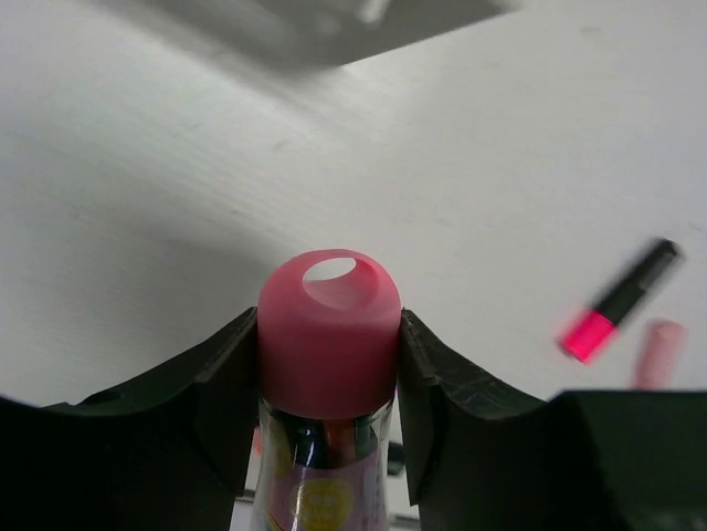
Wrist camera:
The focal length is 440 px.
The scene depth at the spot at pixel (x=499, y=370) is 306 millimeters.
The pink-capped tube seen at (x=327, y=320) lies at roughly 115 millimeters from the camera.
Taking the spot at pixel (x=343, y=460) as the reference, the spot at pixel (x=577, y=373) is farther away by 206 millimeters.
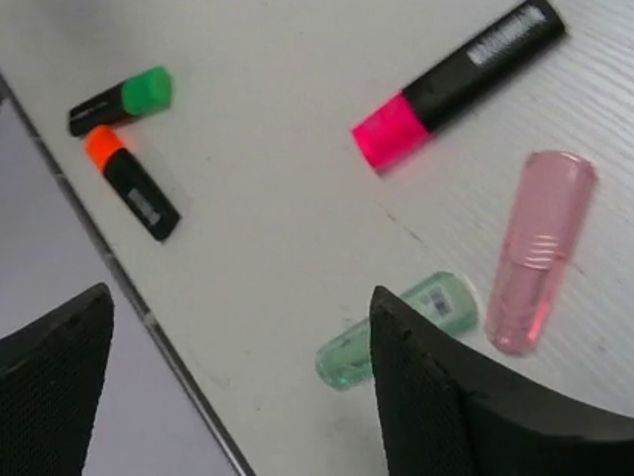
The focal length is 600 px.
The scene depth at the spot at pixel (x=62, y=296) is 442 millimeters.
The pink-ended highlighter seen at (x=457, y=82) lies at roughly 279 millimeters from the camera.
Taking the spot at pixel (x=596, y=316) as the reference, the spot at pixel (x=22, y=154) is farther away by 245 millimeters.
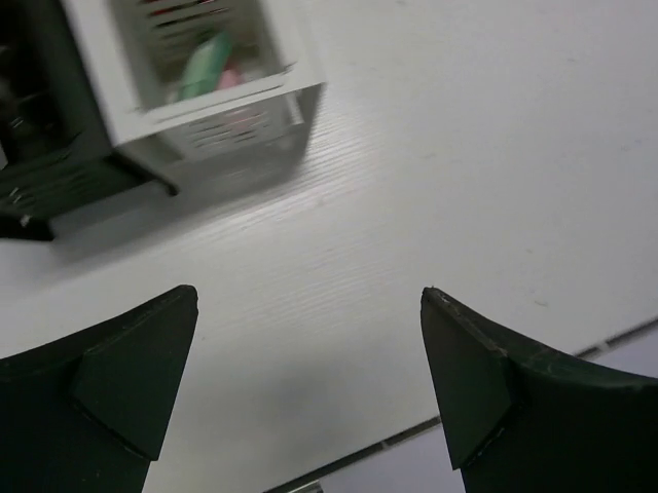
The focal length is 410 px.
The scene depth at the white container seen at (x=221, y=127) is 241 millimeters.
The spot at pixel (x=299, y=269) lies at roughly 330 millimeters from the camera.
Taking the spot at pixel (x=129, y=408) as the reference, the spot at pixel (x=143, y=234) is farther away by 216 millimeters.
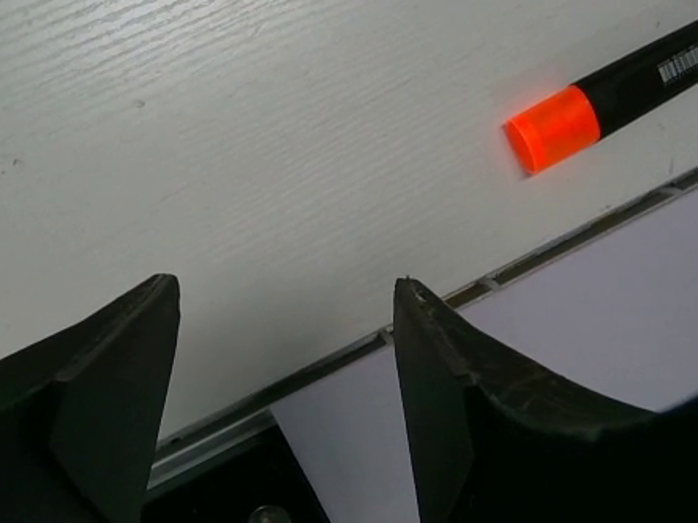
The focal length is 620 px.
The scene depth at the orange-ended highlighter seen at (x=618, y=94) is 264 millimeters.
The spot at pixel (x=281, y=449) lies at roughly 281 millimeters from the camera.
Taking the spot at pixel (x=441, y=430) as the reference, the spot at pixel (x=202, y=21) is farther away by 145 millimeters.
